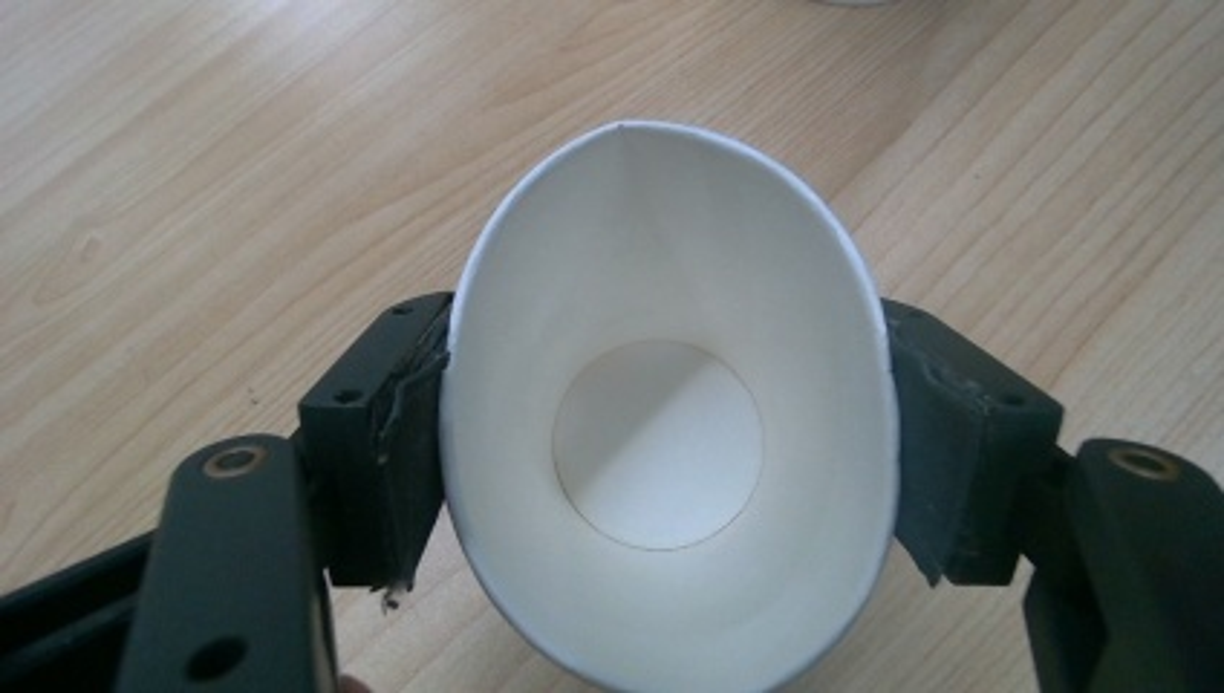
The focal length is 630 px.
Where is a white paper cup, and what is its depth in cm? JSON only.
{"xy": [656, 420], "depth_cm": 14.7}
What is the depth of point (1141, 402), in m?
0.153
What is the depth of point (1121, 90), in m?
0.180
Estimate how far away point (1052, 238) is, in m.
0.169
